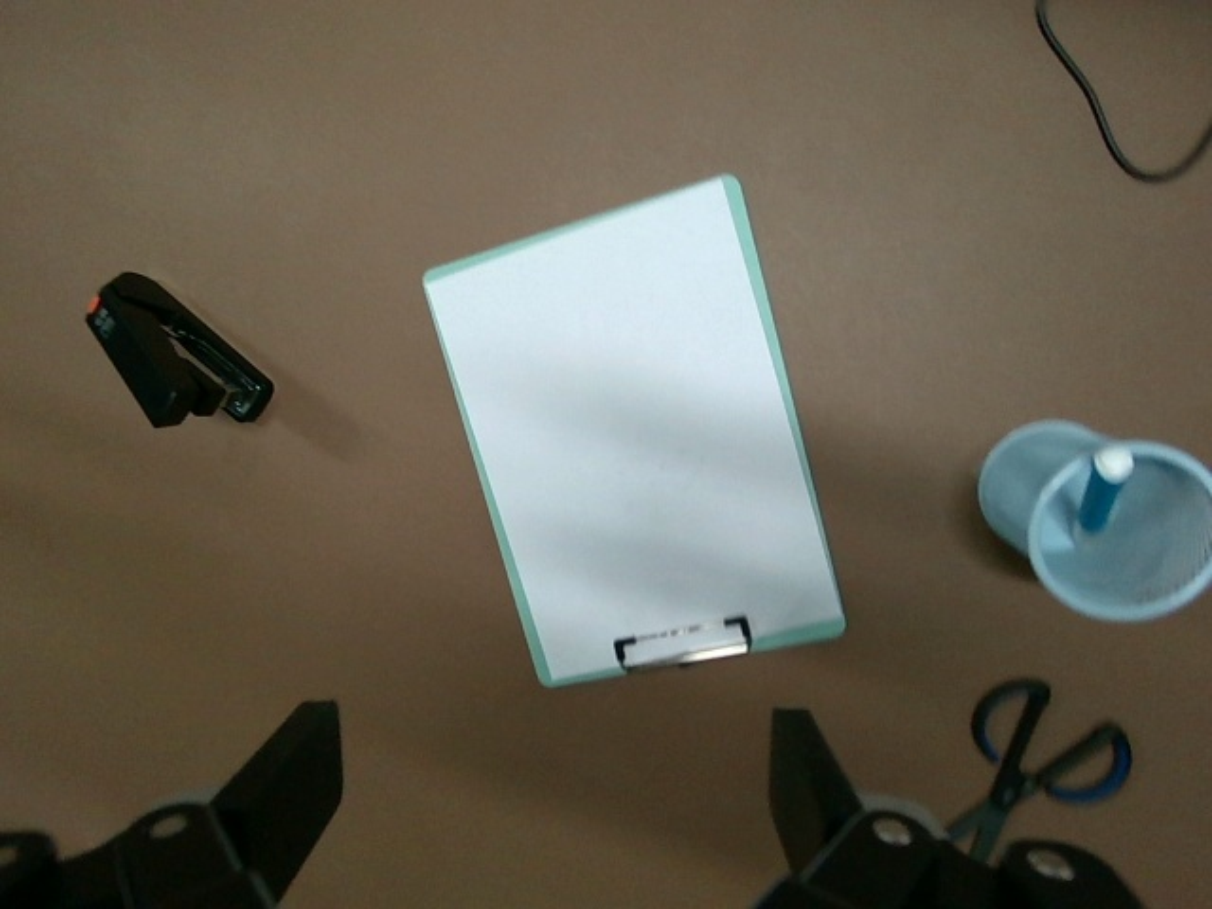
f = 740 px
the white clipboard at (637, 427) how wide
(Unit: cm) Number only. 22.0
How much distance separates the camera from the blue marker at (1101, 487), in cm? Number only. 35.6
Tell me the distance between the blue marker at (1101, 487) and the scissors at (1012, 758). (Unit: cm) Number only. 22.1
